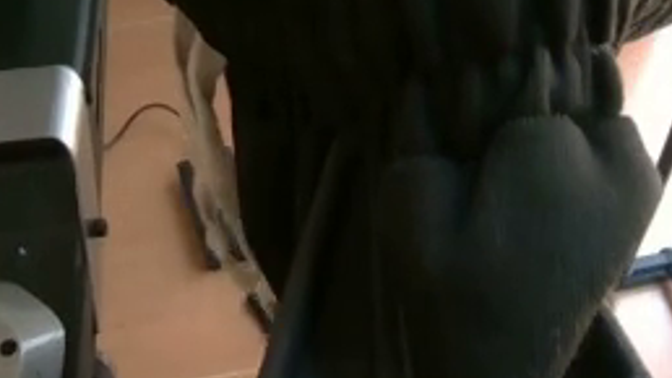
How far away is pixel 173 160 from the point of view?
1574mm

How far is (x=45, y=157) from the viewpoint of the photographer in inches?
16.52

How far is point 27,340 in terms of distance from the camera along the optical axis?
36.8 centimetres

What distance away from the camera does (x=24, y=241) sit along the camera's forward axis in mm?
415

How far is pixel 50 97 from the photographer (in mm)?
434

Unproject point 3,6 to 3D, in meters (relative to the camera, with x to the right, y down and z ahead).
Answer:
(-0.187, -0.104, 0.479)

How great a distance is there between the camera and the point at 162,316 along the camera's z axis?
4.524ft

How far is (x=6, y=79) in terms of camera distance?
1.449 feet

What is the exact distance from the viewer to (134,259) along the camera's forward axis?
145.1cm

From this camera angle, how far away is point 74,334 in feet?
1.270
